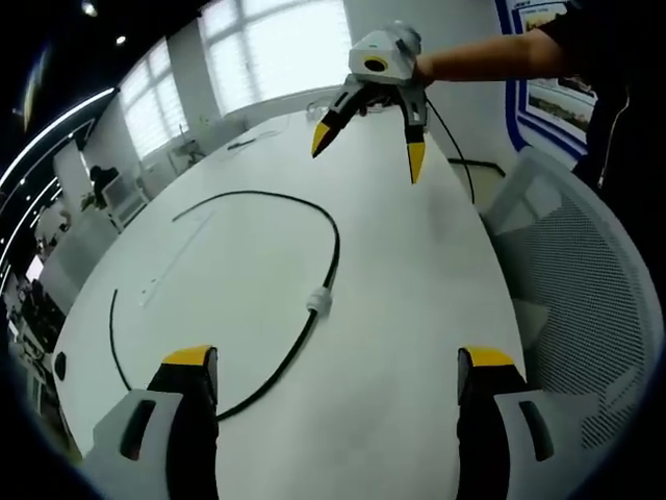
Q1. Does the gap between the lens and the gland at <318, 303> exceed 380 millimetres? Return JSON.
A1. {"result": false}

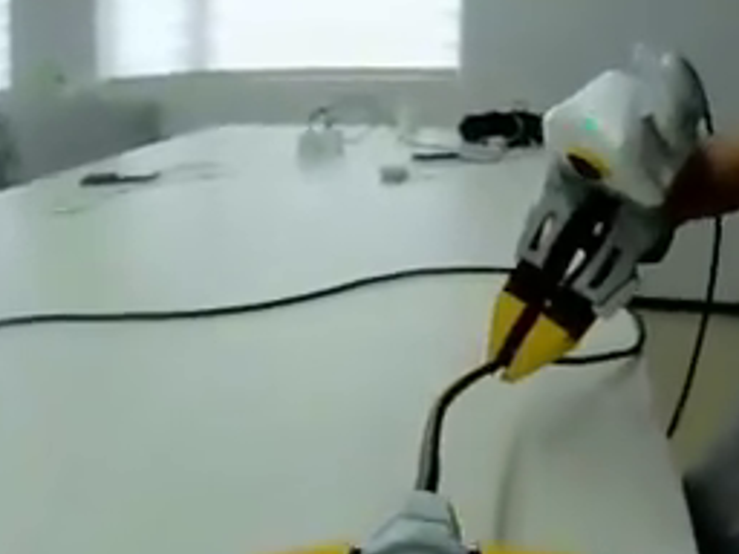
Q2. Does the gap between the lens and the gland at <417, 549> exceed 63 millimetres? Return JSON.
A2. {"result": true}

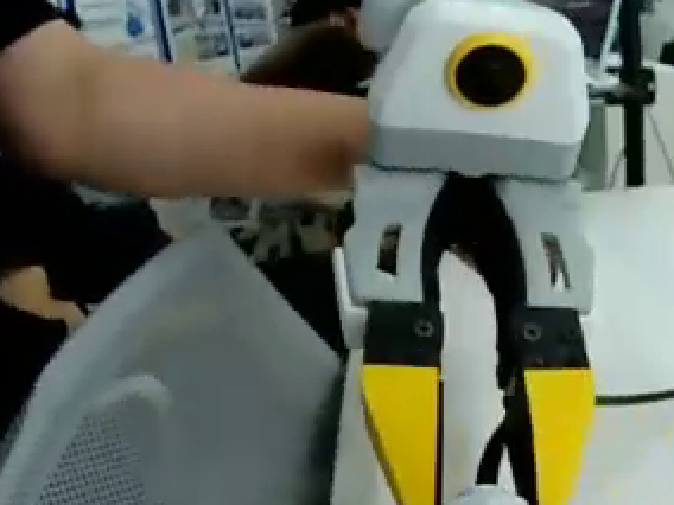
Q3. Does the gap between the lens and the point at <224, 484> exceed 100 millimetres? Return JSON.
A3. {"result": true}

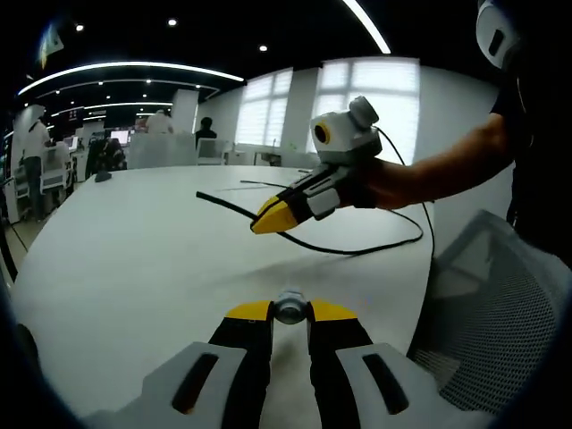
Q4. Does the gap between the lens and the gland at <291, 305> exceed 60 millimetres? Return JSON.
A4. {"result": true}

